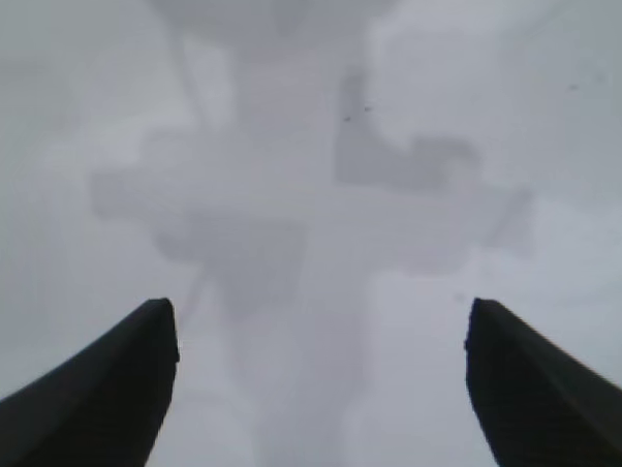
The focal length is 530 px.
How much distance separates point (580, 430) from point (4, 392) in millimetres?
268

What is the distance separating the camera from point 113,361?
9.4 centimetres

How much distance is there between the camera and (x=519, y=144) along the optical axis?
19.2 cm

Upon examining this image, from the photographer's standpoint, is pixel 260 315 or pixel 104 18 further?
pixel 260 315

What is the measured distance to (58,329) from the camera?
0.245 metres

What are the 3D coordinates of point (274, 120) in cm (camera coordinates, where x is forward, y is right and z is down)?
(19.8, -1.4, -4.2)

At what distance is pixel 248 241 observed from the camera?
218 millimetres

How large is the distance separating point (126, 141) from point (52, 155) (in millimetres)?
31

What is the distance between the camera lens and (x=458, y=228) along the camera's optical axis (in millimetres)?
207

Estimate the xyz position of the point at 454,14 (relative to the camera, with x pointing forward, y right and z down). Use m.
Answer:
(0.178, 0.048, -0.074)

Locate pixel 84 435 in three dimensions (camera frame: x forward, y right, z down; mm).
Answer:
(82, -34, 30)

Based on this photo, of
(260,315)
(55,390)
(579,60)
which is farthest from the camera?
(260,315)

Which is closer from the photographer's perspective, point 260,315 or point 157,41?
point 157,41

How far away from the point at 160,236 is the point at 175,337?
0.103 metres

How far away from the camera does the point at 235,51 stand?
19.0 centimetres

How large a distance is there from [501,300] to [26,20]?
0.684ft

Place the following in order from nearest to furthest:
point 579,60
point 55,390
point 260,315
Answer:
point 55,390, point 579,60, point 260,315

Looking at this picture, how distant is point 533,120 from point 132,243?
0.163 meters

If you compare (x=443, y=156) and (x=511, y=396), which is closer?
(x=511, y=396)

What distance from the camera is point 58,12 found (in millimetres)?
191

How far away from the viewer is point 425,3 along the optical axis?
177 mm

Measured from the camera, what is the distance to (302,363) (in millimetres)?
239

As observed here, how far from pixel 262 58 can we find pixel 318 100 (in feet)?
0.081
